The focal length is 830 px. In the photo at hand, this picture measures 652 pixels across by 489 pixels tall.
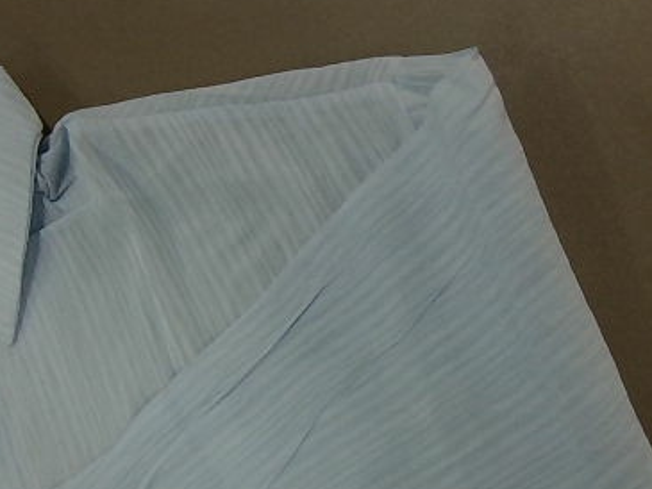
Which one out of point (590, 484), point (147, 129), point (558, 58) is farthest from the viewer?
point (147, 129)

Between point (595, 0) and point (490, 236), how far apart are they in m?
0.093

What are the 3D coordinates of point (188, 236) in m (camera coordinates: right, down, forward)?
(-0.058, -0.003, 0.348)

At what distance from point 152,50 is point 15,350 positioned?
0.148m

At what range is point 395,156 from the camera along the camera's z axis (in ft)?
1.043

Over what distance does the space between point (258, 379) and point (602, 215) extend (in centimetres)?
14.6

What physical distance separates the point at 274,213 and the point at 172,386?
0.277ft

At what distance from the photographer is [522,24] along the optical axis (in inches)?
12.16

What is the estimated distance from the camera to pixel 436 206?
1.015ft

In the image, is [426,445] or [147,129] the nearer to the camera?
[426,445]

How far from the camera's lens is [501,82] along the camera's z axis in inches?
12.21

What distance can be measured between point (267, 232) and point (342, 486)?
105 mm

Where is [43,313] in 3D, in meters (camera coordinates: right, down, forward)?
(-0.126, 0.031, 0.369)

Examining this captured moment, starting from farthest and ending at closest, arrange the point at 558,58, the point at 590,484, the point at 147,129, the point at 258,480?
the point at 147,129 > the point at 258,480 > the point at 558,58 > the point at 590,484

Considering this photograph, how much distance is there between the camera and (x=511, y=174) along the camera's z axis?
293 mm

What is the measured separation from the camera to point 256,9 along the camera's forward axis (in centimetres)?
34.6

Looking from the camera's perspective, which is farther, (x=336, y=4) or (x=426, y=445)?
(x=336, y=4)

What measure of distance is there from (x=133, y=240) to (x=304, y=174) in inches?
3.21

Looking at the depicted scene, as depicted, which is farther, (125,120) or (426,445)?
(125,120)

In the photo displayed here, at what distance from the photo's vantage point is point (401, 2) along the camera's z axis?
32.6 centimetres

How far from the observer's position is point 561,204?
0.981 ft

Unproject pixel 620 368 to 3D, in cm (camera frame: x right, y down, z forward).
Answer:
(10.3, 4.4, 28.8)

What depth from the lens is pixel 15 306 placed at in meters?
0.371
